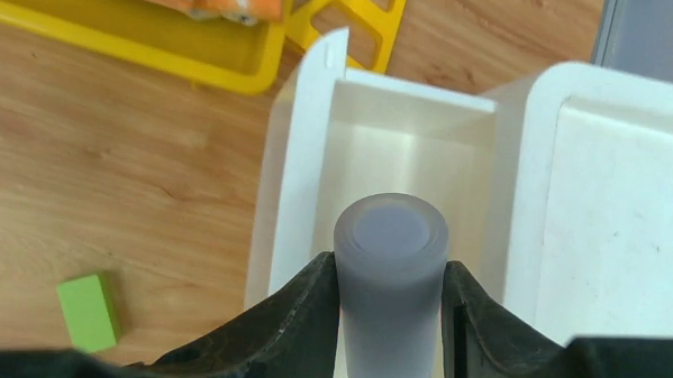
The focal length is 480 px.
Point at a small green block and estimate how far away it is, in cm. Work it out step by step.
Pixel: (91, 322)
Edge pixels: (80, 279), (99, 350)
Size in the image = sqrt((99 - 80)^2 + (350 - 279)^2) = 73 px
True size: about 4.9 cm
Depth = focal length * true size / size in the image = 480 * 4.9 / 73 = 32.2 cm
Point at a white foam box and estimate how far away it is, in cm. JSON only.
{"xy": [647, 201], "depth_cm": 22.7}
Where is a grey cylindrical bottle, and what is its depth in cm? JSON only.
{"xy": [389, 227], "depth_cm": 13.1}
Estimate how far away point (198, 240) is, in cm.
36.7
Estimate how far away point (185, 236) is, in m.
0.363
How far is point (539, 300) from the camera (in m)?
0.199
